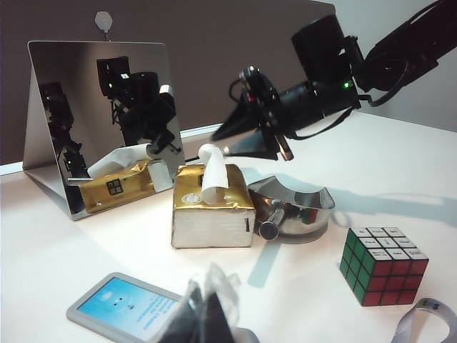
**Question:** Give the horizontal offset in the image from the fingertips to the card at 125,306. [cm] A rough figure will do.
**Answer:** left 10

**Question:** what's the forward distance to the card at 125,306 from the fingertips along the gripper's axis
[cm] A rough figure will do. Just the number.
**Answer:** 14

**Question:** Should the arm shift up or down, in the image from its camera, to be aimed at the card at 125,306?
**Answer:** down

